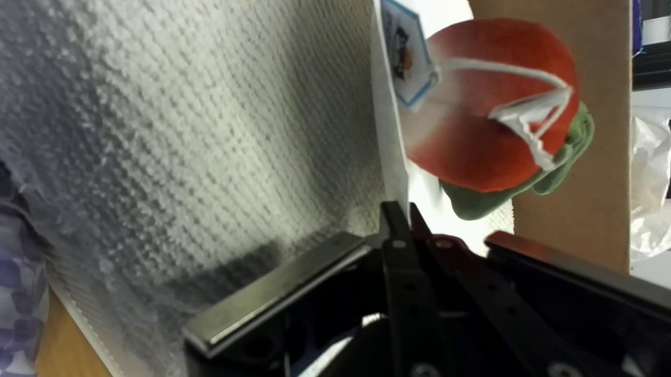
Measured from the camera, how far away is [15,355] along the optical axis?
0.142 meters

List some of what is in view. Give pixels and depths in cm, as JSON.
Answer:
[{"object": "blue-bordered tag", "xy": [411, 50], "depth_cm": 15.1}]

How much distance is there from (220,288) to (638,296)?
113mm

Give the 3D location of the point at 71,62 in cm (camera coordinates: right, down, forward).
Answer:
(-6.4, -3.1, 9.3)

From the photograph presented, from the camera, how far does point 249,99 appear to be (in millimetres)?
130

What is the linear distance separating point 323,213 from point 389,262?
5.5 centimetres

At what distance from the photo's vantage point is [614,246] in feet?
1.041

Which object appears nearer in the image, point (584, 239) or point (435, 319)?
point (435, 319)

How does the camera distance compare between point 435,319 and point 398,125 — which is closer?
point 435,319

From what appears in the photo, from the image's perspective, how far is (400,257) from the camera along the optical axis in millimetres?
113

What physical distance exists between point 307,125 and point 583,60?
0.769ft

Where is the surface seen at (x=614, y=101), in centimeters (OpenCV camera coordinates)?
(20.0, -6.3, 27.6)

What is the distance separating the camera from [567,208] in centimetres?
32.4

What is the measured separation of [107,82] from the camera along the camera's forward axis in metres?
0.097

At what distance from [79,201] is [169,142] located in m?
0.030

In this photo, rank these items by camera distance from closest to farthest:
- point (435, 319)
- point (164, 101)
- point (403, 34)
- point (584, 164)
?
point (435, 319) < point (164, 101) < point (403, 34) < point (584, 164)

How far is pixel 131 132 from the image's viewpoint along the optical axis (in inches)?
3.98

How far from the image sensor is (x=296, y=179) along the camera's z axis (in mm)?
148
